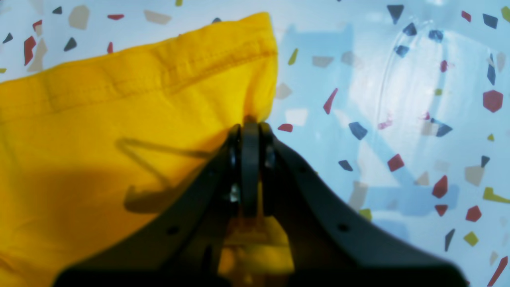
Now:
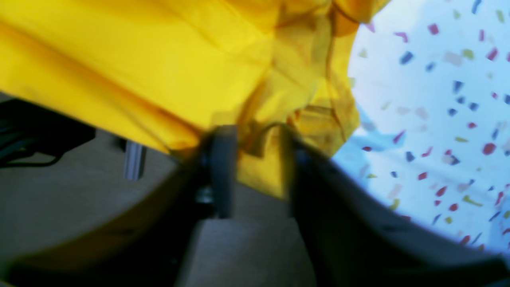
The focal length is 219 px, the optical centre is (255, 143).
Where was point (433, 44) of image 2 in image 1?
out of view
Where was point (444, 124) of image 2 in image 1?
out of view
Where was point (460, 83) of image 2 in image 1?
out of view
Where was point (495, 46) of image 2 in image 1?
out of view
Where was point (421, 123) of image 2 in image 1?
out of view
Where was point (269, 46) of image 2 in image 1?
out of view
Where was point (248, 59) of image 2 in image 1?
out of view
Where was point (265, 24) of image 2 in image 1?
out of view
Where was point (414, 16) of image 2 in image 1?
out of view
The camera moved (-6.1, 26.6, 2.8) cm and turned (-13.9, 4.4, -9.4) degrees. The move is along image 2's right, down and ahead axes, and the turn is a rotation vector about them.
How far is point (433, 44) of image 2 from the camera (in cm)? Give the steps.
Match in image 1: out of view, so can't triangulate
Depth by eye ≈ 15.6 cm
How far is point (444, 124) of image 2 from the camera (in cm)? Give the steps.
Match in image 1: out of view, so can't triangulate
Depth by eye ≈ 17.6 cm
